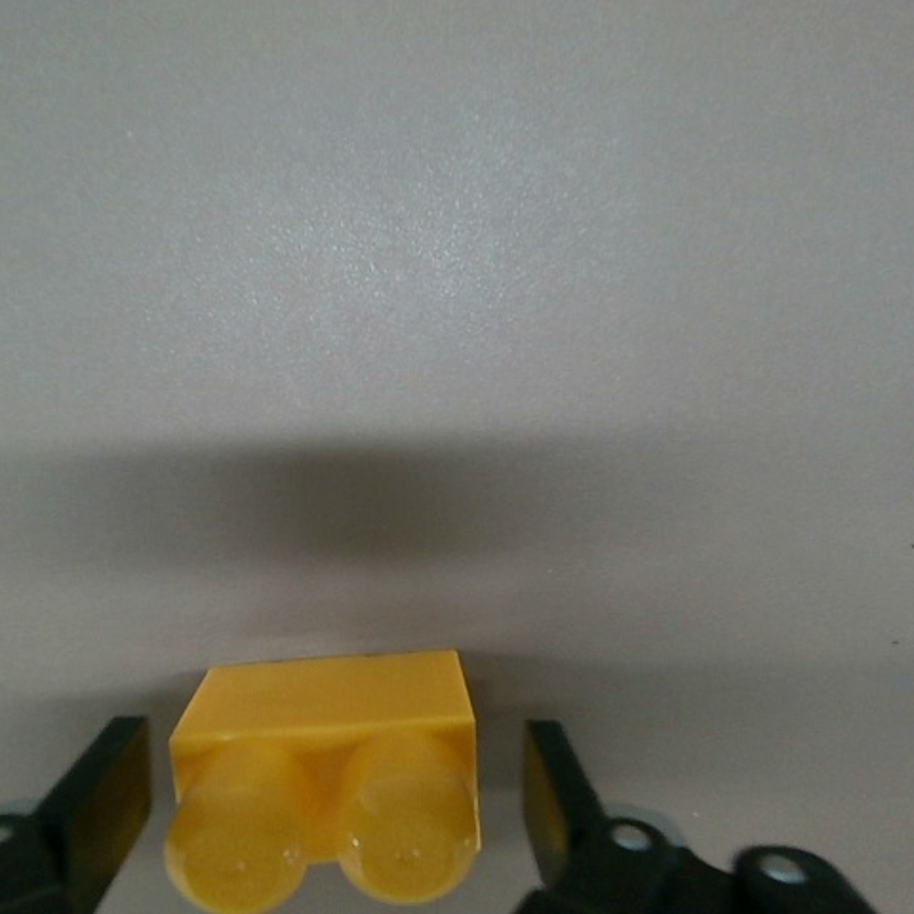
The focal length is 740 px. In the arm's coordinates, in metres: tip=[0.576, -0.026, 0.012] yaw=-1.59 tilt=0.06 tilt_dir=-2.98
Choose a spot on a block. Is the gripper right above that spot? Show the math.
Block: at (336, 781)
Going straight down, the gripper lands at: (338, 744)
Offset right in the image: about 0.000 m
Offset up in the image: about 0.000 m
Image right, in the arm's axes = (cos(yaw), sin(yaw)) = (cos(-1.59), sin(-1.59)) = (-0.019, -1.000)
Image up, in the arm's axes = (-sin(yaw), cos(yaw)) = (1.000, -0.019)
Move = offset right * image right + offset up * image up = 0.000 * (-0.019, -1.000) + 0.000 * (1.000, -0.019) = (0.000, 0.000) m
Target = tip + move = (0.576, -0.026) + (0.000, 0.000) = (0.576, -0.026) m
Distance to move = sqrt(0.000^2 + 0.000^2) = 0.000 m
Lined up (within 0.02 m)? 0.000 < 0.02, so yes
